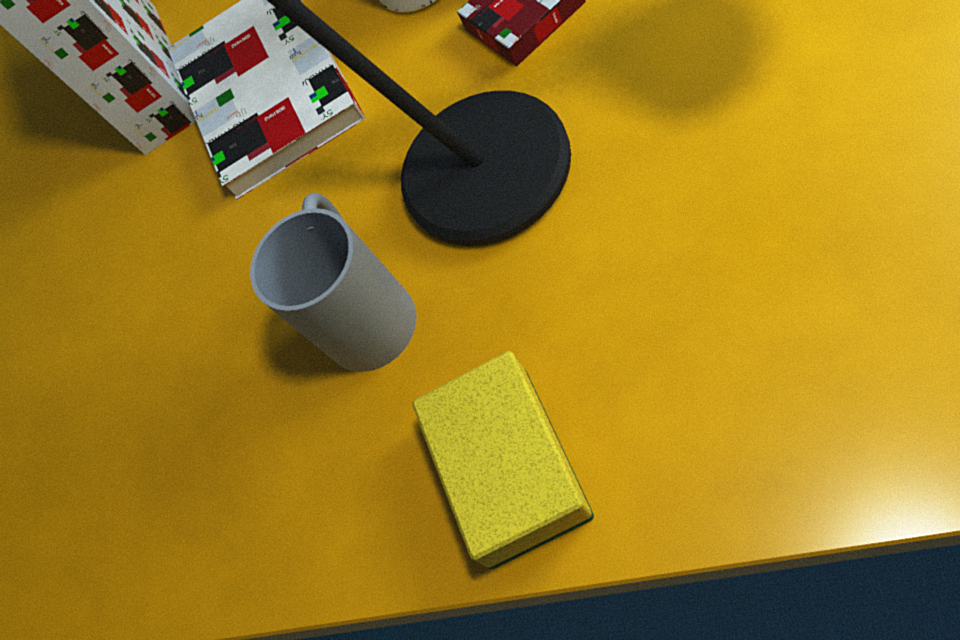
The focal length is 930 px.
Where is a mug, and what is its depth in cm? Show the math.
Pixel: (352, 307)
Opposite edges: (273, 226), (393, 359)
Size in pixels = √((393 − 273)² + (359 − 226)²) = 179 px
Actual size ≈ 12.2 cm
Depth = focal length × actual size ÷ size in pixels = 930 × 12.2 ÷ 179 = 63.4 cm
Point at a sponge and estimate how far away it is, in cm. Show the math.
Pixel: (500, 462)
Opposite edges: (457, 377), (537, 547)
Size in pixels = √((537 − 457)² + (547 − 377)²) = 188 px
Actual size ≈ 11.5 cm
Depth = focal length × actual size ÷ size in pixels = 930 × 11.5 ÷ 188 = 56.9 cm
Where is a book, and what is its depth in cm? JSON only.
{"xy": [261, 92], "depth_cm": 77.4}
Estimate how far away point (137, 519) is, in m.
0.663
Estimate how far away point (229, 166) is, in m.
0.750
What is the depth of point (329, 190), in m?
0.734
